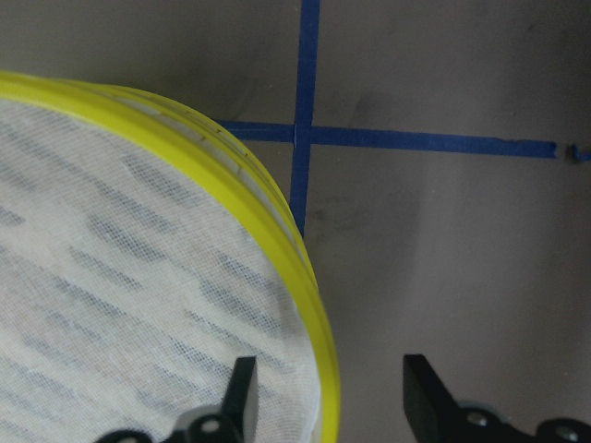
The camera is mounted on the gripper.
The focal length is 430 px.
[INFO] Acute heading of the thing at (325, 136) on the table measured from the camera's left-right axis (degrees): 4
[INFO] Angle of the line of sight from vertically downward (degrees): 16
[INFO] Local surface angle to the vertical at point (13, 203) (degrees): 88
